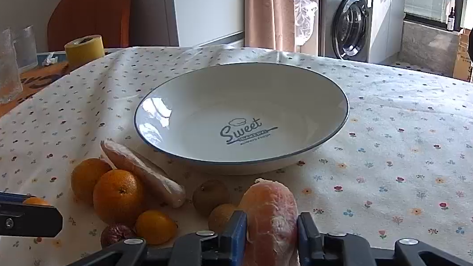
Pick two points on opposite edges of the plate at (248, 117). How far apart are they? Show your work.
Actual span ≈ 19.5 cm
Opposite edges: (134, 118), (346, 118)
Span in the image = 346 - 134 = 212 px
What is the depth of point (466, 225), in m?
0.22
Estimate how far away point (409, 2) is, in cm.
254.7
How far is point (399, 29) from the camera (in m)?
2.54
